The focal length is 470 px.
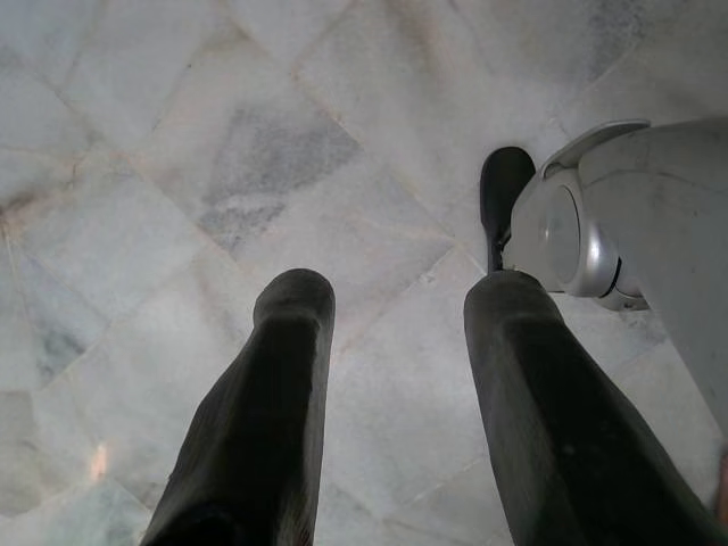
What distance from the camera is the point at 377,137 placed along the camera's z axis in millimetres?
585

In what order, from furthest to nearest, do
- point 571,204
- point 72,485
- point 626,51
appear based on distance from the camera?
point 72,485 → point 626,51 → point 571,204

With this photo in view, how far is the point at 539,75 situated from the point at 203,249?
492 millimetres

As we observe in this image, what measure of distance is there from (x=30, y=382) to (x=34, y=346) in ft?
0.223

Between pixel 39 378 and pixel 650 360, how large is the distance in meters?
0.915

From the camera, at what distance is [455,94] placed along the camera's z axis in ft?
1.842

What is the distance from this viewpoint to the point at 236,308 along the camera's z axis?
0.668 metres

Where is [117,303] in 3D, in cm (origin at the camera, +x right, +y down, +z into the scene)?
(-37.3, 4.5, 69.7)

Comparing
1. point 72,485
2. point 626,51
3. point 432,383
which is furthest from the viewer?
point 72,485

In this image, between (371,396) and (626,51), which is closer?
(626,51)

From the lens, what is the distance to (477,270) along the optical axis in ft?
1.984

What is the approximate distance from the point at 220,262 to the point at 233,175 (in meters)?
0.123

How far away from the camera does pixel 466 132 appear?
1.868 feet

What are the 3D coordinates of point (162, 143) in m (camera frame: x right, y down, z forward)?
(-0.278, -0.176, 0.631)

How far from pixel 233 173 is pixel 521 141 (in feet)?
1.224

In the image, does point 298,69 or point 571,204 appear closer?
point 571,204

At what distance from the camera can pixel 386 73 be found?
22.33 inches

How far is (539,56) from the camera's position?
54.1 cm

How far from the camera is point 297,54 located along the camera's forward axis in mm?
579

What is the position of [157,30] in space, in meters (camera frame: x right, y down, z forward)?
(-0.270, -0.316, 0.600)

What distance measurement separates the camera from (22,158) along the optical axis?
67.1 cm

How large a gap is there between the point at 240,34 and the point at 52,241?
0.415 metres

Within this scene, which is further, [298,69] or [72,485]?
[72,485]
